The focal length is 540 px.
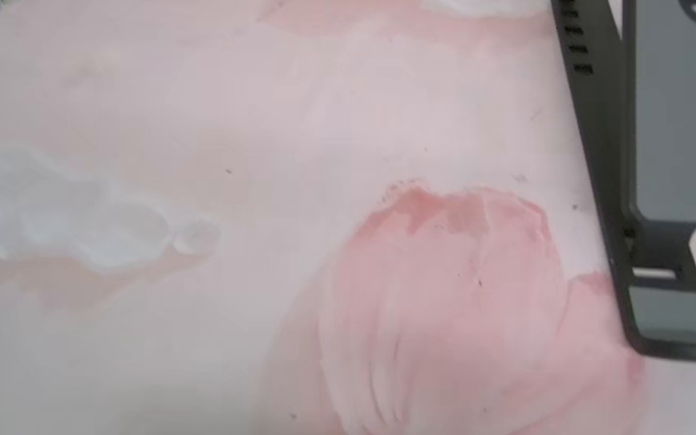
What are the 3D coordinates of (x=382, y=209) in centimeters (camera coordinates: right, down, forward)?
(1.4, -0.3, 20.5)

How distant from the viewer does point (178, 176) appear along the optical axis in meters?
0.22

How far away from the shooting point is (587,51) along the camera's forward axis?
24.4cm

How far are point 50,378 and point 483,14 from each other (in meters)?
0.23

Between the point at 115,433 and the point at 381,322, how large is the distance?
82 mm

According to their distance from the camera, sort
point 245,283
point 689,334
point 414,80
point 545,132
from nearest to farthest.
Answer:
1. point 689,334
2. point 245,283
3. point 545,132
4. point 414,80

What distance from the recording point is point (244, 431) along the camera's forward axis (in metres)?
0.17

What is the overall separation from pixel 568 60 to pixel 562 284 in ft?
0.37

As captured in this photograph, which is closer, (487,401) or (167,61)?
(487,401)

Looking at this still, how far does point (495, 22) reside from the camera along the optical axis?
266mm

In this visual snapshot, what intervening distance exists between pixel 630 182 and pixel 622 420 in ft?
0.23

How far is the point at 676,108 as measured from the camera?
167 millimetres

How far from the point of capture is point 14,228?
0.21 meters

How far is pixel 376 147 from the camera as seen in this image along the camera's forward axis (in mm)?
223

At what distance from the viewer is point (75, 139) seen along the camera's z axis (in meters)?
0.24

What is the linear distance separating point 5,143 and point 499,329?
0.676ft

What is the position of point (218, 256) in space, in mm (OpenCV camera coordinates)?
(-44, 12, 199)

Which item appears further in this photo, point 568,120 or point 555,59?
point 555,59

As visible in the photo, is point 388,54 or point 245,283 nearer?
point 245,283

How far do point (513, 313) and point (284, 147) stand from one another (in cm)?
11.1

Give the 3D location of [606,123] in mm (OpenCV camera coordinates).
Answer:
(111, -38, 216)

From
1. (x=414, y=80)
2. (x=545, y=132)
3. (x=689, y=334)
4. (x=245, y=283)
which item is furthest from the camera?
(x=414, y=80)

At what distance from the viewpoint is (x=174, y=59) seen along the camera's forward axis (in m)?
0.26
